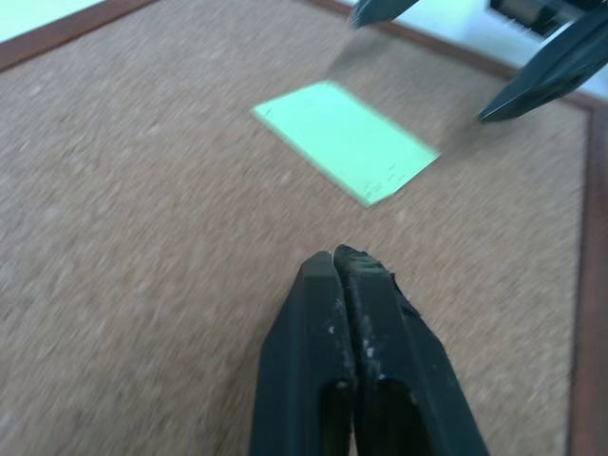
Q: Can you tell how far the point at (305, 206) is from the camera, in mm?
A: 146 mm.
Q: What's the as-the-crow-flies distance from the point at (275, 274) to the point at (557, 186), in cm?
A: 14.3 cm.
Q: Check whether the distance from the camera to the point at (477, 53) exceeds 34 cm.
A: No.
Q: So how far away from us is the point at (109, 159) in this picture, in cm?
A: 14.6 cm.
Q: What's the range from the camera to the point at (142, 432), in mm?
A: 94 mm.
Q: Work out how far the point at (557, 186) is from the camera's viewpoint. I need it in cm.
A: 17.6 cm.
